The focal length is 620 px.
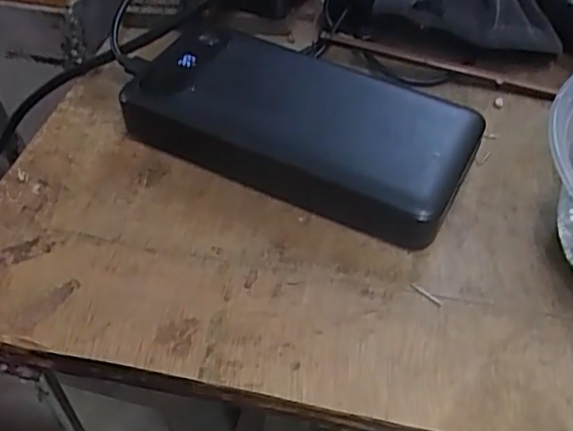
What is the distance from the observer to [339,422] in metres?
0.22

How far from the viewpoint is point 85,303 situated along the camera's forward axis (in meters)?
0.24

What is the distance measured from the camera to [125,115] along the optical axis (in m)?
0.30

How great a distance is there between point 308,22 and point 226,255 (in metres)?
0.18

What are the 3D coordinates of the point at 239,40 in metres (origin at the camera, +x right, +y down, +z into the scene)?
(-0.023, -0.087, 0.309)

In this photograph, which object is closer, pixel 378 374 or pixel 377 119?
pixel 378 374

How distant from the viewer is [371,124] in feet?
0.88

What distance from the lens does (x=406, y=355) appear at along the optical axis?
22.7cm

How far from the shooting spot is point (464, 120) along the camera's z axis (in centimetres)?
27.1

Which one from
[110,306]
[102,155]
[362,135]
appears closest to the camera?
[110,306]

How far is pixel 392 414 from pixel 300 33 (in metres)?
0.24

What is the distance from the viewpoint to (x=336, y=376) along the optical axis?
222 millimetres

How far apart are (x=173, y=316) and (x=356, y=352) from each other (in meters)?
0.07

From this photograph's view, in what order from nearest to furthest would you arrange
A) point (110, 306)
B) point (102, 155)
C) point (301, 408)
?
point (301, 408) → point (110, 306) → point (102, 155)

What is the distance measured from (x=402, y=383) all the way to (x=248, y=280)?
7.1 cm

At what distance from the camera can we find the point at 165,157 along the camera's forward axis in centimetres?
29.5

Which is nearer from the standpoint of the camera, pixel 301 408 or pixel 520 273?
pixel 301 408

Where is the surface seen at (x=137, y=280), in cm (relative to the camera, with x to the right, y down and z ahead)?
(-6.0, 2.6, 25.0)

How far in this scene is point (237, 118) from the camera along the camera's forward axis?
273 mm

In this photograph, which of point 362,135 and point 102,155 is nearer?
point 362,135

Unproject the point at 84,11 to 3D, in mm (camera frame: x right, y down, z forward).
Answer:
(-164, -166, 508)

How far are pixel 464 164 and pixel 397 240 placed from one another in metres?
0.04
